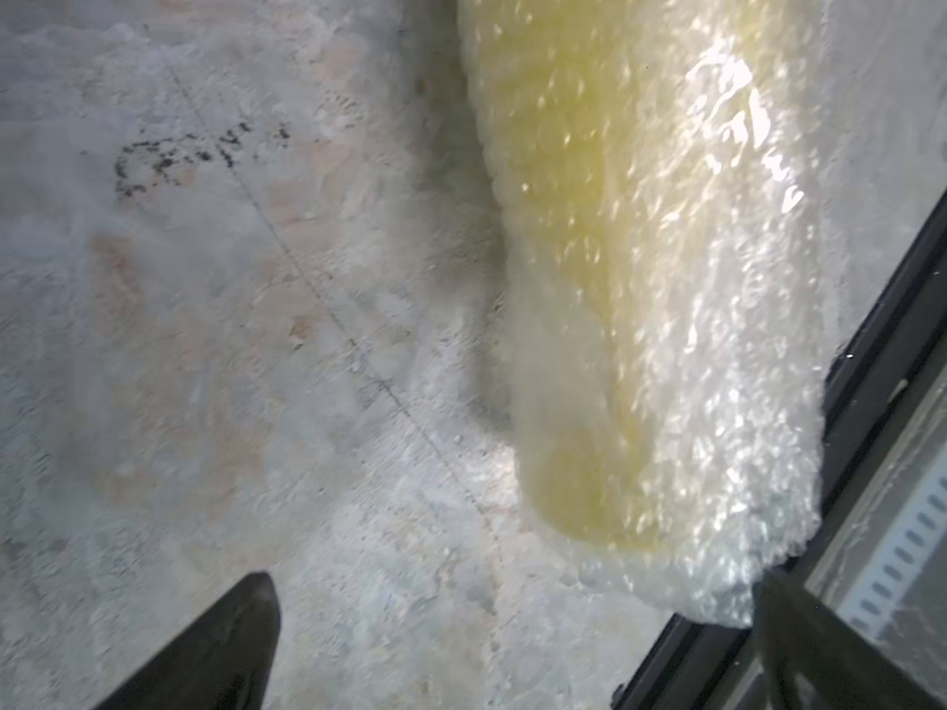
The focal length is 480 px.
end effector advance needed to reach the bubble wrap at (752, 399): 4.5cm.
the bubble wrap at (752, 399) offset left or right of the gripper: 6.4cm to the right.
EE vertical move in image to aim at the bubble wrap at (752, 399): Up.
